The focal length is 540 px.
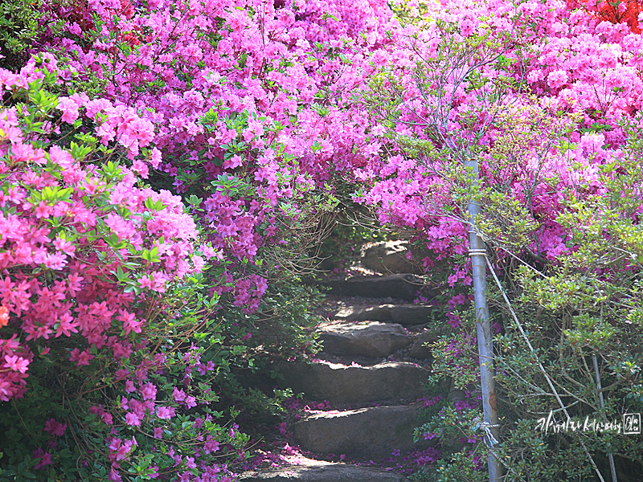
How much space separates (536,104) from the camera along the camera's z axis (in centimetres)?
336

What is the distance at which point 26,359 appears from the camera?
1762 millimetres

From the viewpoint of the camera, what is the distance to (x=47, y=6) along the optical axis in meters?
3.42

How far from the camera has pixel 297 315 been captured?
437 centimetres

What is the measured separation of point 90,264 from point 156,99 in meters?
1.98

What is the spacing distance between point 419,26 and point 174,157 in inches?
117

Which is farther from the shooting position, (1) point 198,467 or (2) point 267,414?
(2) point 267,414

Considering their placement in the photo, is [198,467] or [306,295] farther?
[306,295]

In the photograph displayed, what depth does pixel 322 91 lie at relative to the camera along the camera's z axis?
15.0ft

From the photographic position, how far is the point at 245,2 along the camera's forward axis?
13.8ft

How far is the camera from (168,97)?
10.9 ft

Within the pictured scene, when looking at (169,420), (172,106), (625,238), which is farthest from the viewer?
(172,106)

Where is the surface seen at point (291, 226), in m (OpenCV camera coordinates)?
(-0.20, -0.10, 3.51)

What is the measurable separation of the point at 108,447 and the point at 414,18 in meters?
5.30

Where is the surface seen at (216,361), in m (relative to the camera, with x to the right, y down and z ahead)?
(-0.66, 0.76, 3.38)

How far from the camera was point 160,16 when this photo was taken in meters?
3.62

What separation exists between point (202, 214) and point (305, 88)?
1419 mm

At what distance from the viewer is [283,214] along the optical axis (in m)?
3.51

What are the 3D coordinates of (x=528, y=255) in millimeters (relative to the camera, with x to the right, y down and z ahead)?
(1242, 84, 3204)

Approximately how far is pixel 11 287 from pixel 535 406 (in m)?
2.32

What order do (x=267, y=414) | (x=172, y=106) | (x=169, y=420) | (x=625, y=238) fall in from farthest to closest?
(x=267, y=414) > (x=172, y=106) > (x=169, y=420) > (x=625, y=238)

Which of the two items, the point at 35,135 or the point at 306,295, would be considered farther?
the point at 306,295

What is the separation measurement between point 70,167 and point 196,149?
141cm
